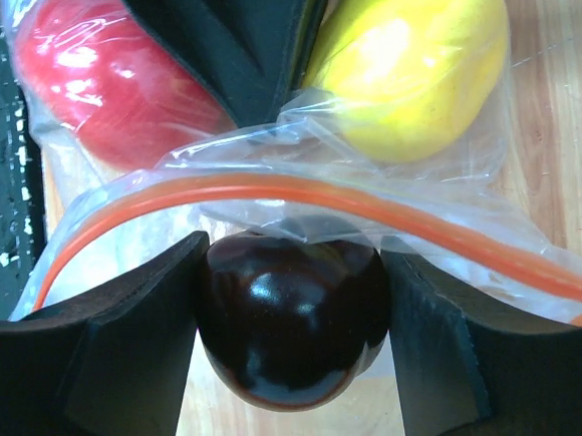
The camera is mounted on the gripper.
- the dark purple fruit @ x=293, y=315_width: 2 inches.
